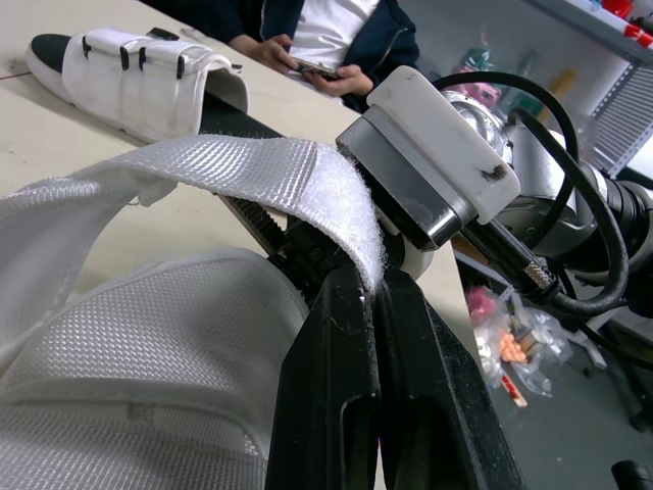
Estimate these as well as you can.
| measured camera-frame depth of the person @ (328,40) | 104.1 centimetres. |
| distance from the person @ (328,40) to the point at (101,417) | 110.5 centimetres. |
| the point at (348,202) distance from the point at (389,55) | 111.5 centimetres. |
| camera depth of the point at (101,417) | 10.1 centimetres. |
